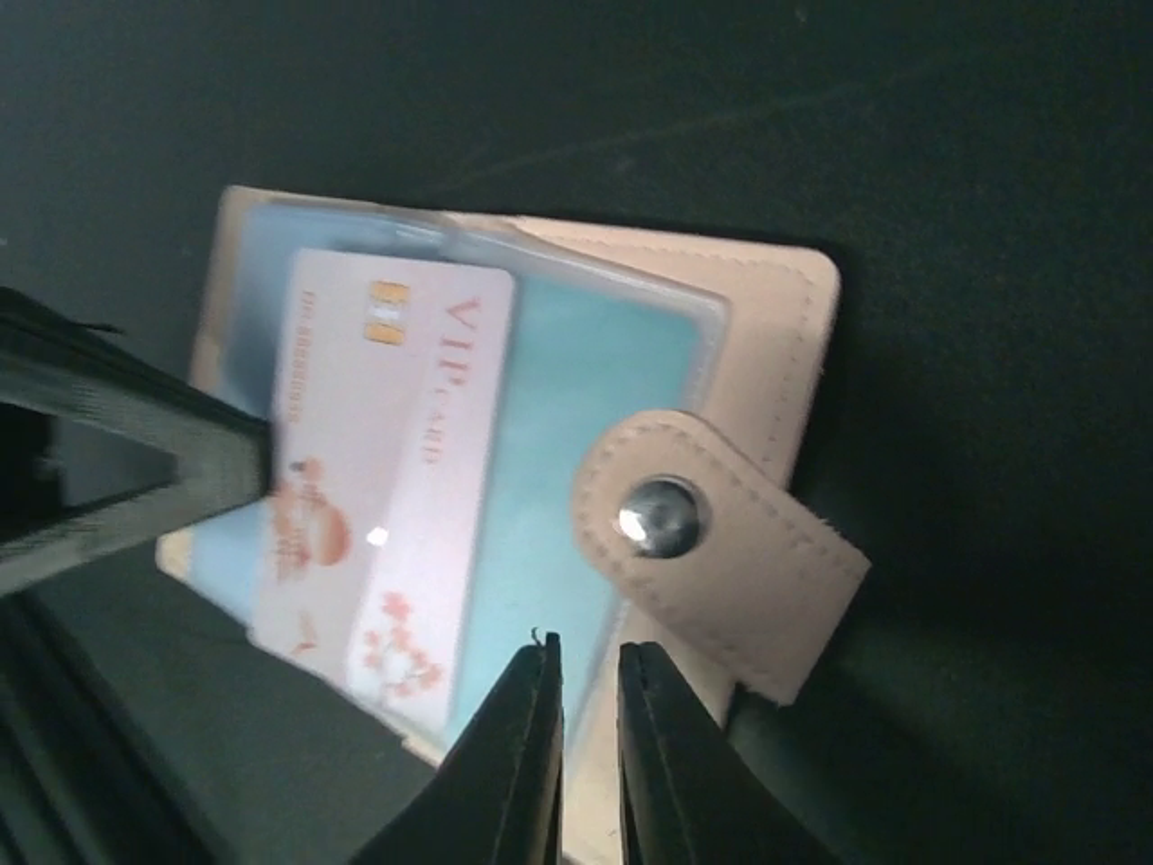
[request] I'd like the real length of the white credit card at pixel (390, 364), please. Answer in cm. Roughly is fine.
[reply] around 9 cm
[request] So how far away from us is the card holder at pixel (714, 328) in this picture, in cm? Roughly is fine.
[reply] around 11 cm
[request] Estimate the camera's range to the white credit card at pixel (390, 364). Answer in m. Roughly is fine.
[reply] around 0.14 m
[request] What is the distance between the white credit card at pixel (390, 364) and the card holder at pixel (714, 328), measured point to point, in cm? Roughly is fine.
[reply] around 6 cm
